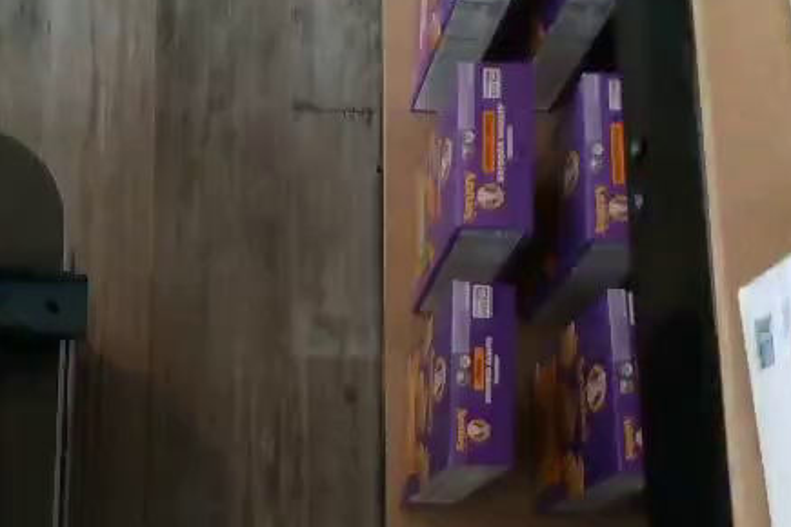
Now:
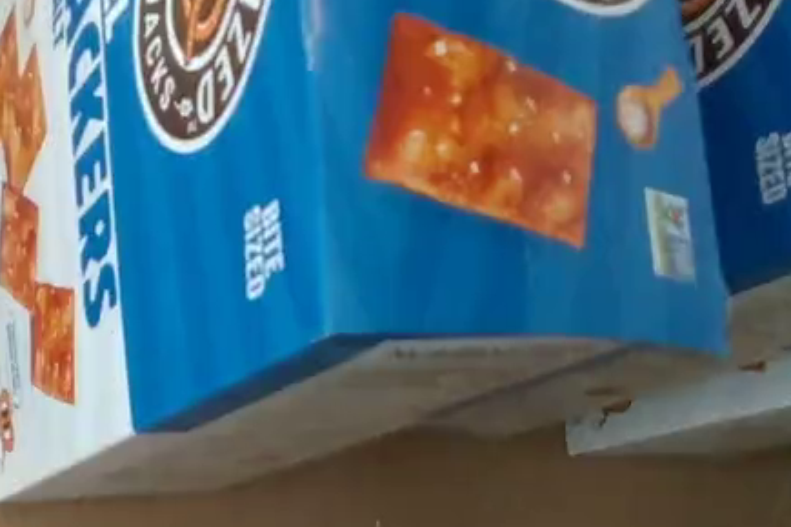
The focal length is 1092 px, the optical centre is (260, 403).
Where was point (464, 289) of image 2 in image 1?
out of view
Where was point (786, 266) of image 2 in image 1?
out of view
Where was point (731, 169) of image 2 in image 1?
out of view
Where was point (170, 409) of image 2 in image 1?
out of view
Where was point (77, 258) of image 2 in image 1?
out of view
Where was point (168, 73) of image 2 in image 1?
out of view
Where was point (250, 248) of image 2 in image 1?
out of view
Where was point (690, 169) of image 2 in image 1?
out of view
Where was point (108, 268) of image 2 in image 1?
out of view
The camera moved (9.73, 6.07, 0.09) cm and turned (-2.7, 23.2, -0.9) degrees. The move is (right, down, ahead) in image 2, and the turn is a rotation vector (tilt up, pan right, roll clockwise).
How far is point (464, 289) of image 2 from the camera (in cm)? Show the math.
In image 1: out of view, so can't triangulate
Estimated depth ≈ 14.4 cm
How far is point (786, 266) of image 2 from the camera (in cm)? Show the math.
In image 1: out of view, so can't triangulate
Estimated depth ≈ 21.8 cm
